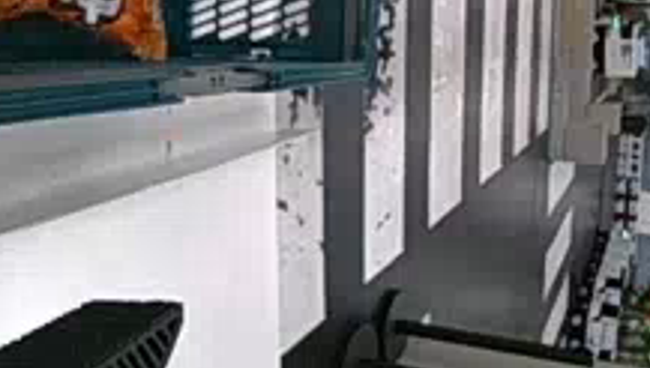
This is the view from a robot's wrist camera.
(1) Tell me the distance between the camera and the point at (426,85). (in m) Roughly is fine. Number only.
Solution: 3.1
(2) Estimate the real-world distance between the point at (426,85) and the point at (447,348). (in m) Roughly is fine. Number only.
Solution: 1.3
(3) I need to know: is the point at (594,130) nearer the camera than the point at (447,348) is?
Solution: No
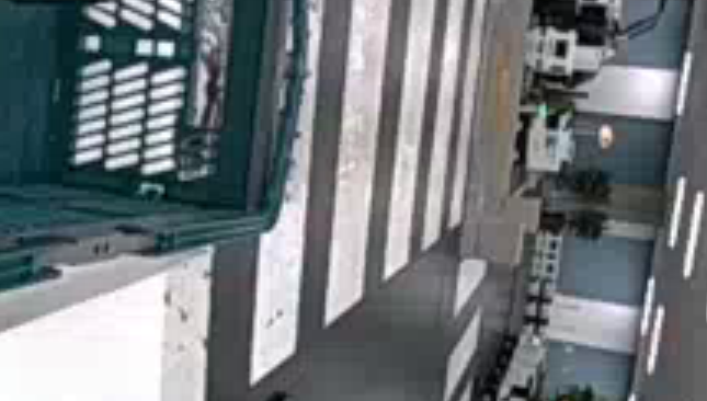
(4) Tell me the distance between the camera and the point at (83,369). (in m) Roughly is fine. Number only.
Solution: 0.5
(5) Estimate the real-world distance between the point at (70,244) and the point at (83,369). (in m) Roughly is fine. Number only.
Solution: 0.3
(6) I need to know: is the point at (70,244) nearer the camera than the point at (471,136) is?
Solution: Yes
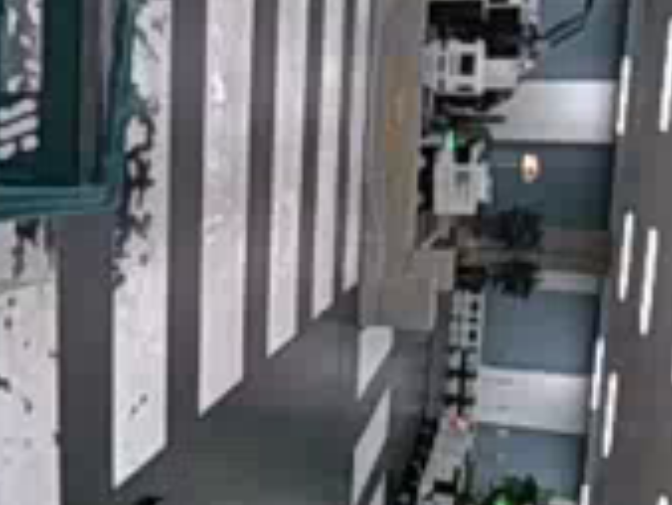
(7) Tell me the distance between the camera and the point at (260,141). (in m) Roughly is fine. Number only.
Solution: 3.8
(8) Estimate the real-world distance between the point at (260,141) and the point at (618,21). (in m) Roughly is fine. Number only.
Solution: 12.0
(9) I need to know: is the point at (618,21) nearer the camera than the point at (89,383) is?
Solution: No
